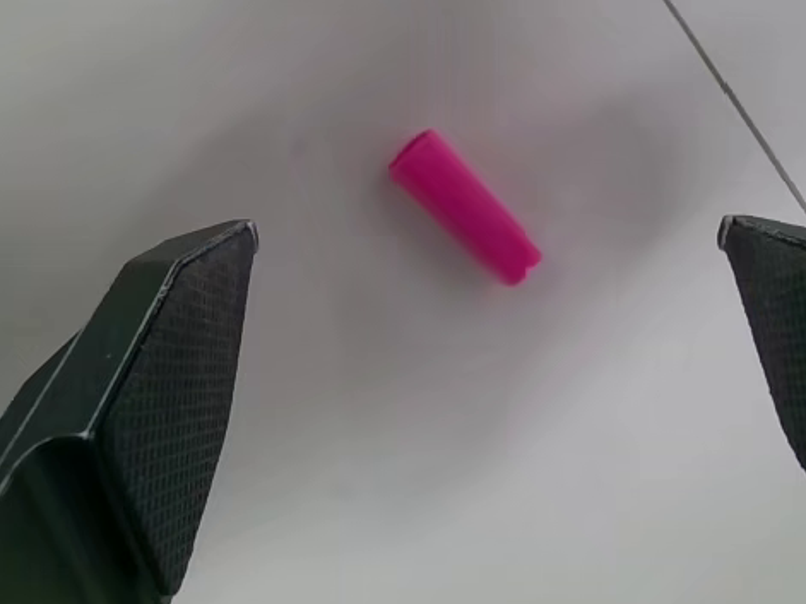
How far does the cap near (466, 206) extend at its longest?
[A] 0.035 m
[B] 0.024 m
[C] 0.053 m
A
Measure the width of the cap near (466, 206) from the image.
0.012 m.
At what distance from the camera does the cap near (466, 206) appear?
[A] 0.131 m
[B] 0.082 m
A
